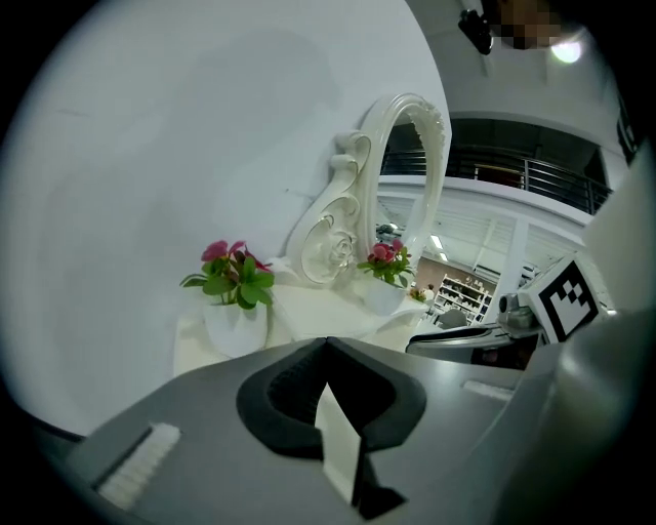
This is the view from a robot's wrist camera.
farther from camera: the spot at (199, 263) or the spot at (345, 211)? the spot at (345, 211)
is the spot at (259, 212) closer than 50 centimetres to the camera yes
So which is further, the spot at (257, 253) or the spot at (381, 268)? the spot at (381, 268)
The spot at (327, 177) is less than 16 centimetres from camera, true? no
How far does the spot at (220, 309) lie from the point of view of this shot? approx. 15.0 centimetres
